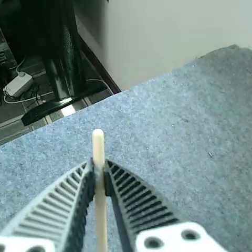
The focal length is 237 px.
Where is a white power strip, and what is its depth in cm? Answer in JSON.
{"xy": [18, 84], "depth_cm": 137.9}
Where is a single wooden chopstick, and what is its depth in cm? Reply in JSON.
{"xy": [98, 142], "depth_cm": 12.5}
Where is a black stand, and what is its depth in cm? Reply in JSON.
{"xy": [56, 52], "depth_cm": 106.8}
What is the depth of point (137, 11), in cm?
88.3
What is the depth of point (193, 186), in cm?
38.1
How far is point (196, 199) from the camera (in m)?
0.371
